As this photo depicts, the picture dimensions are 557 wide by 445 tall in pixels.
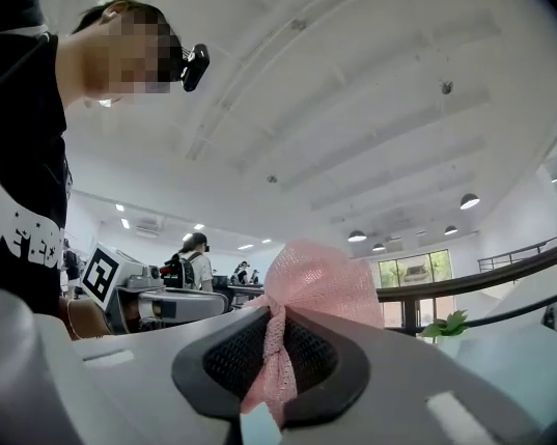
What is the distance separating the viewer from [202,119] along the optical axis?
87.92 inches

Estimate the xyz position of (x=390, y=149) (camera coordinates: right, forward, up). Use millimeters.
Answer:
(2777, 3254, 1813)

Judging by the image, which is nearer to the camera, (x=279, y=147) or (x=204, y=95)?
(x=204, y=95)

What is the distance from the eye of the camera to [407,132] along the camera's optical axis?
8.503ft

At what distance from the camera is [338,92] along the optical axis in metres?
2.12

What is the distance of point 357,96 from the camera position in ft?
6.94

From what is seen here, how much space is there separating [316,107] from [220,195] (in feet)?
8.95

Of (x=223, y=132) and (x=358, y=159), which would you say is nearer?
(x=223, y=132)

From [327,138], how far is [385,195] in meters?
3.15

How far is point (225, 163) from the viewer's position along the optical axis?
11.621 feet

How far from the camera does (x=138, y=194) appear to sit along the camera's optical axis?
2.31 m

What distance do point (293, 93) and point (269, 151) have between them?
1343 mm

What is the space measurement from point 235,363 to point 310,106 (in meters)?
3.19

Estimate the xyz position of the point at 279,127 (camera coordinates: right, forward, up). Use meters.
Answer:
(0.028, 2.771, 1.840)

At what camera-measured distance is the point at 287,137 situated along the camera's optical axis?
2995 millimetres

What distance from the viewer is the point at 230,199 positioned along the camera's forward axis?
3723mm

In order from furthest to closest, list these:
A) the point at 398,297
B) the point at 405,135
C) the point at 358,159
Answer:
the point at 358,159, the point at 405,135, the point at 398,297
